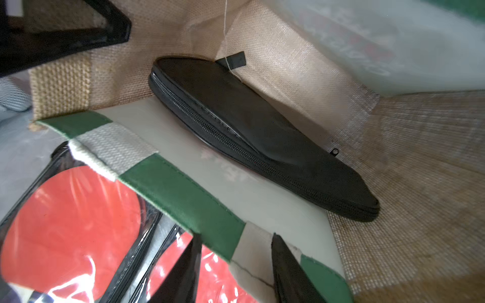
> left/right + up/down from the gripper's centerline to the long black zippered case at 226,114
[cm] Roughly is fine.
left by 1, up by 5
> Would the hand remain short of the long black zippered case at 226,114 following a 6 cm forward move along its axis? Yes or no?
Yes
